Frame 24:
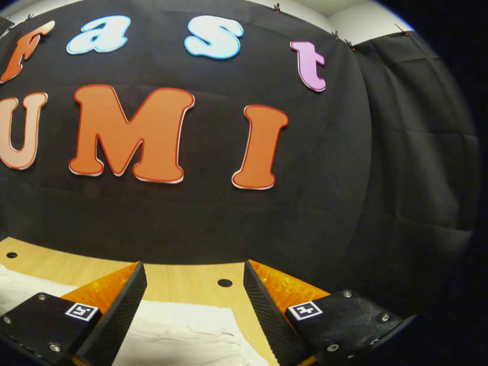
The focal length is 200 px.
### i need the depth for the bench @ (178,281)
Roughly 21.6 inches.

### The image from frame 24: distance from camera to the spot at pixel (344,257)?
Roughly 31.1 inches.

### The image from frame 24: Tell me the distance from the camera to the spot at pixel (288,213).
Roughly 29.6 inches.

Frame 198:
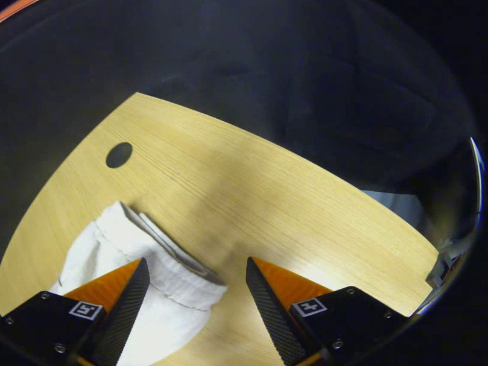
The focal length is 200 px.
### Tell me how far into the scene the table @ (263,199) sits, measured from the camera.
Roughly 8.3 inches.

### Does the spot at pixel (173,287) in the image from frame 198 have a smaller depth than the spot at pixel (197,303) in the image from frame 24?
Yes.

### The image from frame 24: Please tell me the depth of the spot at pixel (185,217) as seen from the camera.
Roughly 23.2 inches.

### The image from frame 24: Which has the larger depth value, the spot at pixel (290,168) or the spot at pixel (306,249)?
The spot at pixel (306,249).

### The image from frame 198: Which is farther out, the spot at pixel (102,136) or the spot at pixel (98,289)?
The spot at pixel (102,136).

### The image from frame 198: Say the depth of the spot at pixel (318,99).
Roughly 22.4 inches.

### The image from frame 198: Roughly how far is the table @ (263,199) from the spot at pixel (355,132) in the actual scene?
Roughly 23.3 inches.

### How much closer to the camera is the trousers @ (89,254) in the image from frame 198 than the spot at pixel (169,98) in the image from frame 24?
12.5 inches.

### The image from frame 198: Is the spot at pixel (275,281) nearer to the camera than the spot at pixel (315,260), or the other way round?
The spot at pixel (275,281).

